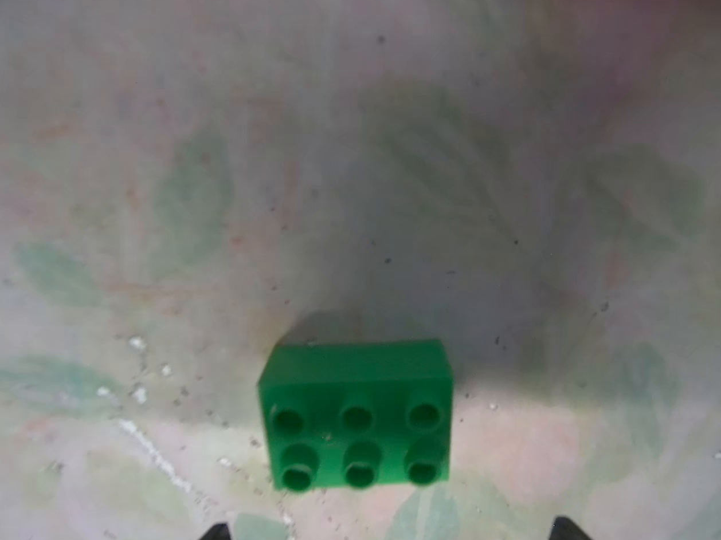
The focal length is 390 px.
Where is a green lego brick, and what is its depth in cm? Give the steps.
Position in the image: (355, 402)
Endpoints: (264, 419), (451, 412)
Apparent span = √((451 − 264)² + (419 − 412)²) = 187 px
Actual span ≈ 4.4 cm
Depth = focal length × actual span / apparent span = 390 × 4.4 / 187 = 9.2 cm
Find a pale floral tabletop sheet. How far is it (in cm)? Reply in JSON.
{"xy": [152, 168], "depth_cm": 9.0}
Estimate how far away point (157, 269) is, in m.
0.099
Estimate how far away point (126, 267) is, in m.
0.099
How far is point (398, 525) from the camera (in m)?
0.137
